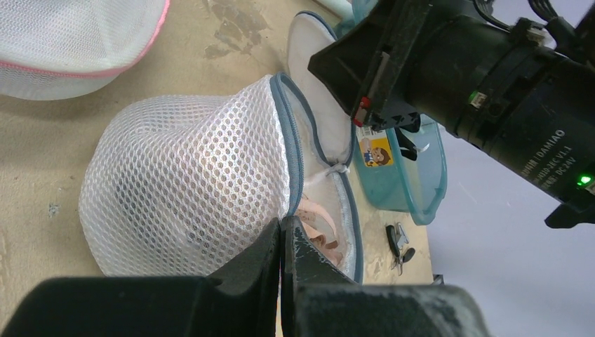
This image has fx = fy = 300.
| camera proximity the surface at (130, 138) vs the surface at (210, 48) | the surface at (130, 138) |
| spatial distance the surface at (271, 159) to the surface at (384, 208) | 37.8 cm |
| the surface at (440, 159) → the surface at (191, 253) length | 56.3 cm |
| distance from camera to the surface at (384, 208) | 48.5 cm |
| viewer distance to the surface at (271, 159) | 14.3 cm |
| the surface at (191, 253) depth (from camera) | 14.8 cm |
